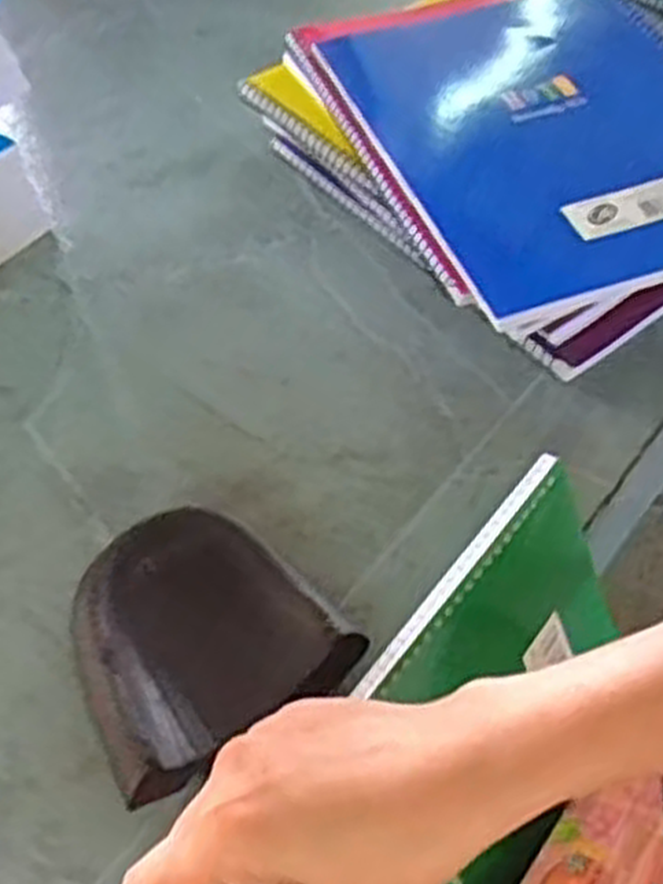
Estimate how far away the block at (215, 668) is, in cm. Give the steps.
Edge pixels: (119, 789), (364, 635)
Actual span ≈ 11.1 cm
Span in the image = √((364 − 119)² + (789 − 635)²) = 289 px
Focal length ≈ 1030 px
Distance from the camera = focal length × actual span / span in the image = 1030 × 11.1 / 289 = 39.6 cm
